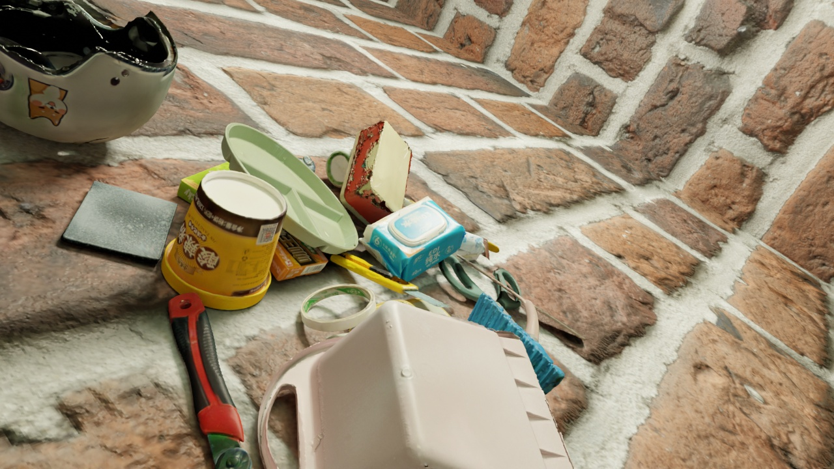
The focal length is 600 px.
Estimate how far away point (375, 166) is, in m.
0.913
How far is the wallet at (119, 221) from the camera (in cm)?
67.3
